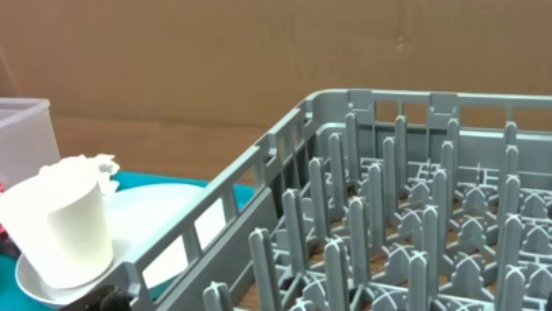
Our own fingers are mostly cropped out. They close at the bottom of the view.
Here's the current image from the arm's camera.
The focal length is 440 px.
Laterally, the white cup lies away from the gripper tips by 22.3 cm to the left.
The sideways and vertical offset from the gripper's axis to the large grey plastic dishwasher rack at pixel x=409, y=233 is 6.4 cm to the right and 16.8 cm down.
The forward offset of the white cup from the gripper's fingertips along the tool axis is 21.3 cm.
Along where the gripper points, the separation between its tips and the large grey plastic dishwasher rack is 26.4 cm.
